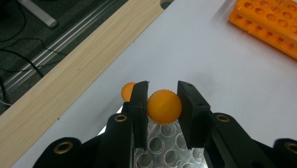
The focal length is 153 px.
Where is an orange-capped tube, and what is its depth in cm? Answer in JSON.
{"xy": [163, 106], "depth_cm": 8.4}
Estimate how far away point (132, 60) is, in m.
0.297
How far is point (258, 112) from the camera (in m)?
0.267
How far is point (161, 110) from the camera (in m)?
0.084
